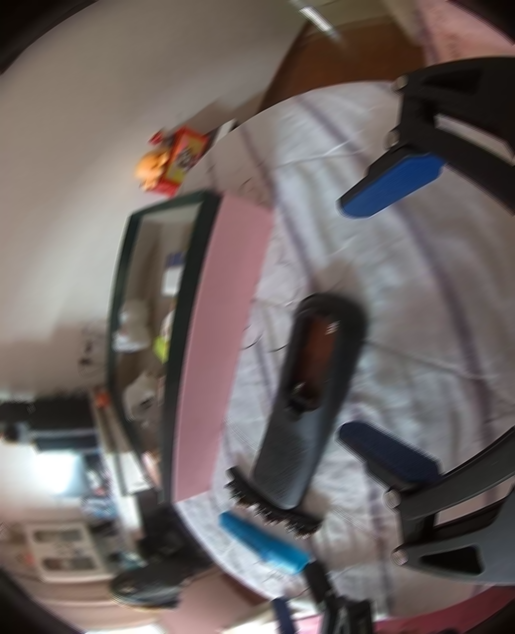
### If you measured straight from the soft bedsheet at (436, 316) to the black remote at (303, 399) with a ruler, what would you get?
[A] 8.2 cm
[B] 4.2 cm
[A] 8.2 cm

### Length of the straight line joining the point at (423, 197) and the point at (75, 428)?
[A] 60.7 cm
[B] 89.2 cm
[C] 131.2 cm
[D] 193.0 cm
[C] 131.2 cm

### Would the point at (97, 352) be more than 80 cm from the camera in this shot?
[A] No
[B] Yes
[B] Yes

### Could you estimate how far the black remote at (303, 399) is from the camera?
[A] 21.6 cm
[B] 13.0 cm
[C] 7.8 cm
[B] 13.0 cm

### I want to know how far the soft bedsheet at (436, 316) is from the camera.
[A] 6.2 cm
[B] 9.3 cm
[B] 9.3 cm

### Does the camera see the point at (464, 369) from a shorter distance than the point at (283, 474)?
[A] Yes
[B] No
[A] Yes

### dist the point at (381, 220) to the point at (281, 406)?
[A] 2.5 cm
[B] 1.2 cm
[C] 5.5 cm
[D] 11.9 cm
[D] 11.9 cm

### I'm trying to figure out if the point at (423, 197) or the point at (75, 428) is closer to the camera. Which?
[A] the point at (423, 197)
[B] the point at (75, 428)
[A] the point at (423, 197)

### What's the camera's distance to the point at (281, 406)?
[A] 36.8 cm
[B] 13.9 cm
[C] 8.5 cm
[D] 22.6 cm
[B] 13.9 cm

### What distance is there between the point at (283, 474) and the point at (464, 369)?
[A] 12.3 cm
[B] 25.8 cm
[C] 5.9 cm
[A] 12.3 cm

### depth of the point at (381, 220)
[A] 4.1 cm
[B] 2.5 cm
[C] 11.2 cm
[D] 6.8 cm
[C] 11.2 cm

